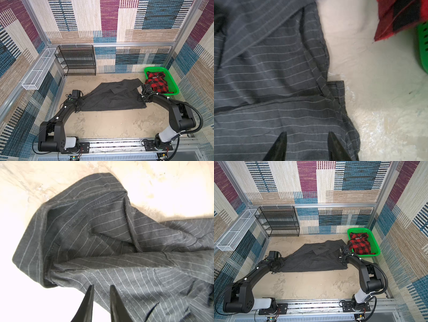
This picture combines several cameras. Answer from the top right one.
Between the surface at 393,150 and the surface at 220,72, which is nearer the lens?
=> the surface at 220,72
Between the surface at 308,101 and the surface at 279,151, which is nearer the lens?
=> the surface at 279,151
Between the surface at 351,56 and the surface at 269,69, which is nearer the lens?
=> the surface at 269,69
the surface at 370,90 further than 9 centimetres from cam
=> yes
